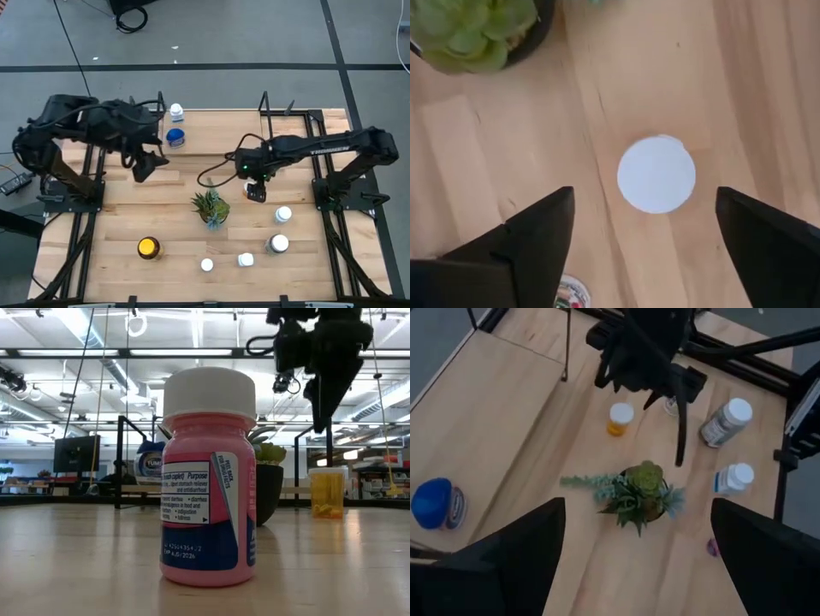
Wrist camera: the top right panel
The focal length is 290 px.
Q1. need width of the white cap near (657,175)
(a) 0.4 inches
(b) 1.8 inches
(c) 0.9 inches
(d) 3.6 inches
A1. (b)

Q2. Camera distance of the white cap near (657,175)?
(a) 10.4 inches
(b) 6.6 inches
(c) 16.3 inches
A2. (b)

